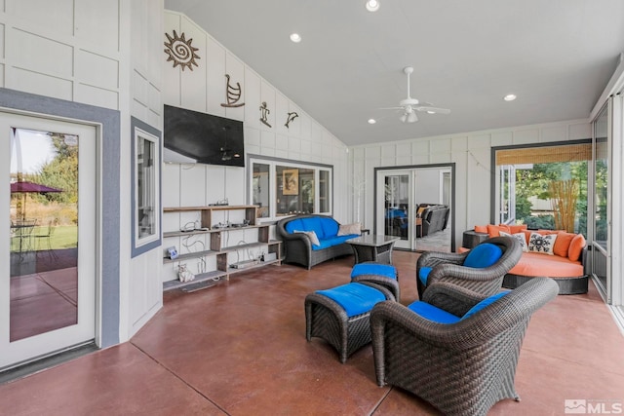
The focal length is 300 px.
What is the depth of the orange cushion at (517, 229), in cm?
574.8
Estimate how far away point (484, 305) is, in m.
1.881
